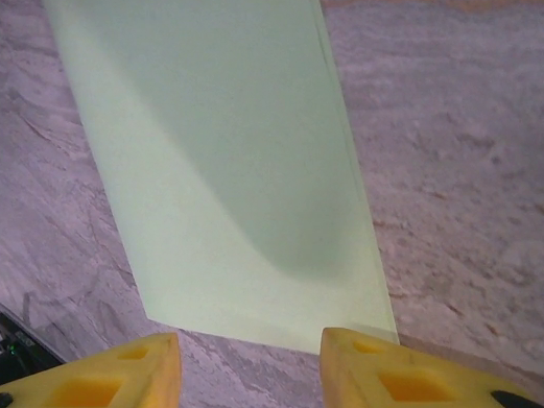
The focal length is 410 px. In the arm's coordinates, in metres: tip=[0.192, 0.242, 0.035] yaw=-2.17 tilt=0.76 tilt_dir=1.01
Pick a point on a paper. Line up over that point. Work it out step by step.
Paper: pixel (195, 51)
Going straight down, the gripper lands at: (307, 302)
Gap right in the picture ≈ -0.035 m
Gap up in the picture ≈ 0.061 m
Picture right, in the arm's axes = (cos(yaw), sin(yaw)) = (cos(-2.17), sin(-2.17)) = (-0.564, -0.826)
Picture up, in the arm's axes = (-sin(yaw), cos(yaw)) = (0.826, -0.564)
Move = gap right · picture right + gap up · picture up = -0.035 · (-0.564, -0.826) + 0.061 · (0.826, -0.564) = (0.070, -0.005) m
New position = tip + move = (0.192, 0.242) + (0.070, -0.005) = (0.262, 0.237) m
Length of the move = √(0.070² + (-0.005)²) = 0.070 m
Already lined up (within 0.02 m)? 0.070 ≥ 0.02, so no
